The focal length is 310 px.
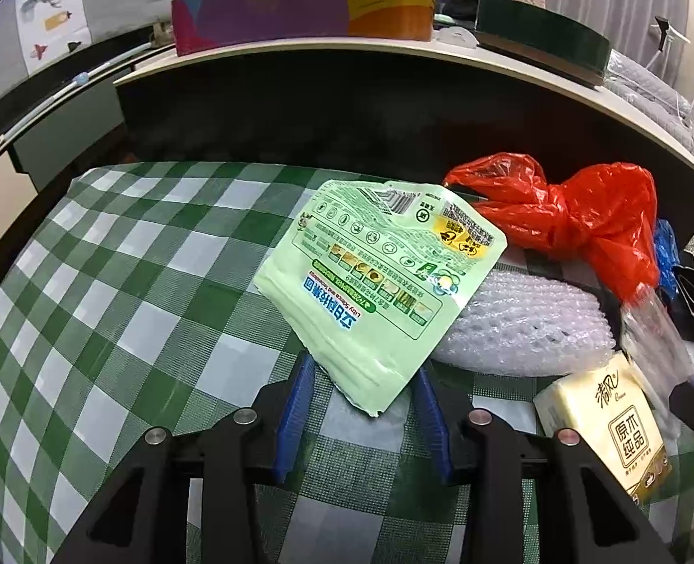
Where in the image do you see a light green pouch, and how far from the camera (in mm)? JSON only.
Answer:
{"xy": [379, 276], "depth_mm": 121}

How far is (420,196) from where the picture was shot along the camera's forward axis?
0.156 meters

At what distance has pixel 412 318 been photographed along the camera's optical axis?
0.367 ft

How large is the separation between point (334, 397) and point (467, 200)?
13.2cm

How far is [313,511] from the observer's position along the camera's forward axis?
0.293 ft

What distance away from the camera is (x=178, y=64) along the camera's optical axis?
17.7 centimetres

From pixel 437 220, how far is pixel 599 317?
9.2cm

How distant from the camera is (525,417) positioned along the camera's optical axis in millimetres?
108

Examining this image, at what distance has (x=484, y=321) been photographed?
10.5 centimetres

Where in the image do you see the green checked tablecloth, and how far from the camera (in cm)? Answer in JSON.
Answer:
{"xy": [115, 306], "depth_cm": 14.6}

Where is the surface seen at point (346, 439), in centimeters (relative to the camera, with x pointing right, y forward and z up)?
(-0.1, 10.8, -6.1)

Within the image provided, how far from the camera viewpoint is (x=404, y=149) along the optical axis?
0.195 metres

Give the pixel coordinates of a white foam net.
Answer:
[523,326]

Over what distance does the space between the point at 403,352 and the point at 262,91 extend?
0.199 m

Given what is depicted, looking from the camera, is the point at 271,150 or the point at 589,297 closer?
the point at 589,297

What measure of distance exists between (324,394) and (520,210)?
13.8 centimetres

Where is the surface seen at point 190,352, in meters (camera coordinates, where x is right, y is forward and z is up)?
(-0.075, 0.131, -0.033)

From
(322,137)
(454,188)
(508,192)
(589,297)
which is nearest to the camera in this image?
(589,297)

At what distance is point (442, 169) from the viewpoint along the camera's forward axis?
0.650 ft

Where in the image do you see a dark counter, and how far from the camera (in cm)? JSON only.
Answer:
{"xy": [414, 62], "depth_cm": 14.8}

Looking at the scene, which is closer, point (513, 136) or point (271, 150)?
point (513, 136)

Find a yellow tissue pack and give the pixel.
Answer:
(613, 431)
